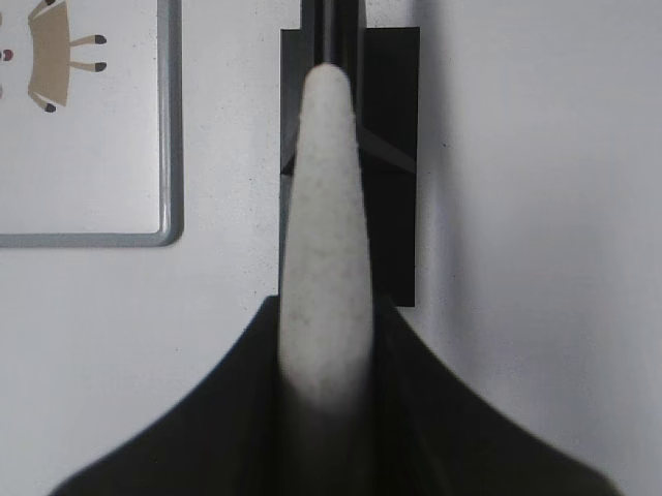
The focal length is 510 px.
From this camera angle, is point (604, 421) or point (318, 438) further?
point (604, 421)

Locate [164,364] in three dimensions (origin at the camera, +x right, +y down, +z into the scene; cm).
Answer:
(-10.1, 8.2, 30.7)

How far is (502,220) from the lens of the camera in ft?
0.946

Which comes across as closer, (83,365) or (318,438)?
(318,438)

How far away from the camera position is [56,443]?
12.34 inches

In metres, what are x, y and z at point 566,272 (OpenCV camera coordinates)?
(0.131, 0.024, 0.286)

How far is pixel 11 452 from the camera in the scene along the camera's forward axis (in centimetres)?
31.6

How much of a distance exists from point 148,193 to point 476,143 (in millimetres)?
192

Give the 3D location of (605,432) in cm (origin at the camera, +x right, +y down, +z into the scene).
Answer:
(15.3, 11.4, 28.6)

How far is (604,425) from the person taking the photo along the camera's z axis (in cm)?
28.6

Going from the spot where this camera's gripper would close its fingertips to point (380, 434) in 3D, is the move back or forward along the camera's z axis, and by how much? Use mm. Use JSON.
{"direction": "back", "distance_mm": 30}

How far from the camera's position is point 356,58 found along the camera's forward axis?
17.1 centimetres

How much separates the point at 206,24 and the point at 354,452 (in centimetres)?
27.8

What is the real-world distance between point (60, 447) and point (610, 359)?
0.329 meters

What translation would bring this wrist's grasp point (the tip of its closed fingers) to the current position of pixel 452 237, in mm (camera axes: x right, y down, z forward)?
(70, -21, 170)

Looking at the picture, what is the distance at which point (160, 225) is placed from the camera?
299mm

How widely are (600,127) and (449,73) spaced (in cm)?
8.8

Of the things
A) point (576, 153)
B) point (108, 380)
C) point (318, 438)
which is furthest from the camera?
point (108, 380)

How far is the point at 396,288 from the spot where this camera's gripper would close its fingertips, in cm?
17.4

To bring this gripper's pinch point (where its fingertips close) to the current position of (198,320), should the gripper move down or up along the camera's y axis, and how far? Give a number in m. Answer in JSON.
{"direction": "down", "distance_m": 0.030}

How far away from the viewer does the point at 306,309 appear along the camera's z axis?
93mm

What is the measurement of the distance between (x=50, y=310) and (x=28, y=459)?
94mm

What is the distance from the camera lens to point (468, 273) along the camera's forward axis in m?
0.291

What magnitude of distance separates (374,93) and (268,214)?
0.305 feet

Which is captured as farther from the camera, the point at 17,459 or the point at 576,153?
the point at 17,459

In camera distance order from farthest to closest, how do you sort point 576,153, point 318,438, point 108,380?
point 108,380
point 576,153
point 318,438

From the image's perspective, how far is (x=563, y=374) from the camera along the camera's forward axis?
0.288m
